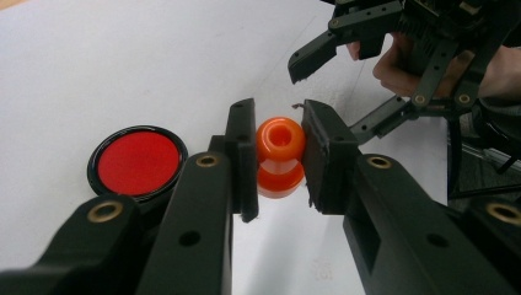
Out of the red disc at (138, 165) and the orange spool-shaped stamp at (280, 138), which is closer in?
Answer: the orange spool-shaped stamp
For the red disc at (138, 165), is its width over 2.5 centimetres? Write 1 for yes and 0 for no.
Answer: 1
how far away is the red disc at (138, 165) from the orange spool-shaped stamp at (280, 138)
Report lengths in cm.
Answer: about 12.8 centimetres
